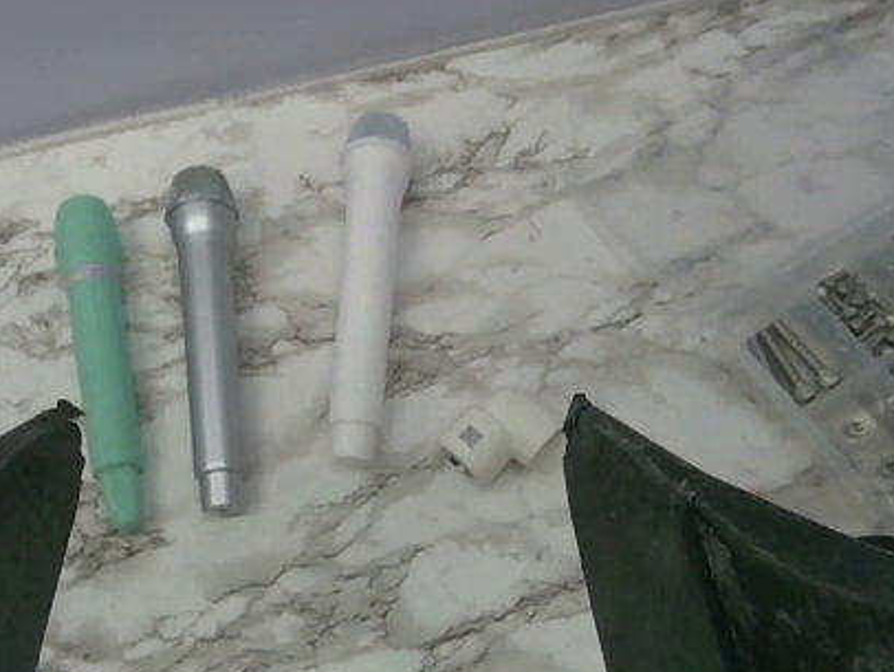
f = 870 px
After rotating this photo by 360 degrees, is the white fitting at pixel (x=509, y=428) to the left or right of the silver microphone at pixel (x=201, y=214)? Right
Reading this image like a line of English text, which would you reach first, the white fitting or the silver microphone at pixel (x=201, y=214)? The silver microphone
